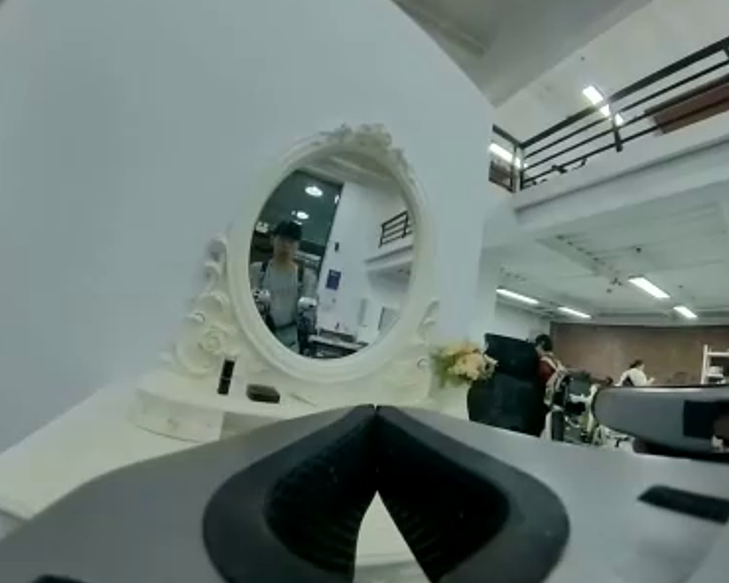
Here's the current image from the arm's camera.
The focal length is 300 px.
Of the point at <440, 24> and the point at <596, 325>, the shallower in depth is the point at <440, 24>.
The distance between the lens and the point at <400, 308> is eighty-four centimetres.
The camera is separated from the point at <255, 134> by sixty-eight centimetres.
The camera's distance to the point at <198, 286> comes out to sixty-three centimetres.
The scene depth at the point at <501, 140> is three hundred seventeen centimetres.
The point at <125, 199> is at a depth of fifty-seven centimetres.
